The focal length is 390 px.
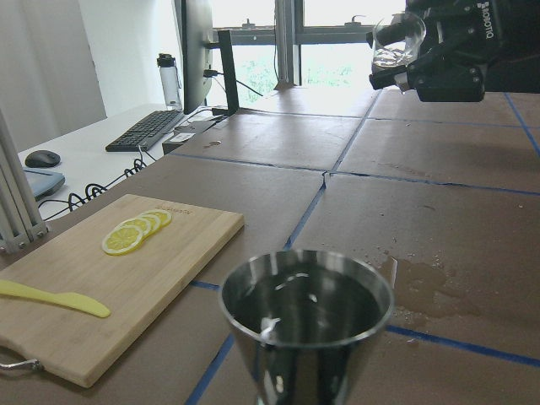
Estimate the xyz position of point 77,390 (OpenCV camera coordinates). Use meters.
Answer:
(-0.183, 0.175, 0.369)

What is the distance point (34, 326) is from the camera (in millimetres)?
420

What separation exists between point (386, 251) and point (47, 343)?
423 millimetres

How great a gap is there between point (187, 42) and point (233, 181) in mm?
498

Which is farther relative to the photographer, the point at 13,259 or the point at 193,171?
the point at 193,171

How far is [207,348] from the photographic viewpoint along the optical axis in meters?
0.408

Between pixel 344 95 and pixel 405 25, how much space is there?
39.85 inches

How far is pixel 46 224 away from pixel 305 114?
787mm

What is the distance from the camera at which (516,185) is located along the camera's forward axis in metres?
0.704

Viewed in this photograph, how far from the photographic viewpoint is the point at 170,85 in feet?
5.443

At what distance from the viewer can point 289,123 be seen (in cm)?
110.8

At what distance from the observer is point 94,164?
1.172m

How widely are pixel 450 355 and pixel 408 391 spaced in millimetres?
64

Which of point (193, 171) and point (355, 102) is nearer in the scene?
point (193, 171)

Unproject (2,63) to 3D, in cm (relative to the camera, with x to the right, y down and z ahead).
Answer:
(-159.5, -84.0, 231.7)

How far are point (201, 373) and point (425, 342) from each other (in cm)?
22.8

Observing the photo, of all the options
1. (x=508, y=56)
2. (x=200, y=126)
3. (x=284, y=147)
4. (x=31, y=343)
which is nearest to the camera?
(x=508, y=56)

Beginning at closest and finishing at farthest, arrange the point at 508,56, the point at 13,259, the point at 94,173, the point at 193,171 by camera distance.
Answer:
1. the point at 508,56
2. the point at 13,259
3. the point at 193,171
4. the point at 94,173

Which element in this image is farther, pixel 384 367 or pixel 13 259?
pixel 13 259

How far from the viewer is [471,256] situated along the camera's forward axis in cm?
52.6

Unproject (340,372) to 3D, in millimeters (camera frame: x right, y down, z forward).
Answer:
(29, 69, 161)

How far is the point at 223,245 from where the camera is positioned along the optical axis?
22.45 inches

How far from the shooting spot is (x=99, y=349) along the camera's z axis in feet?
1.275
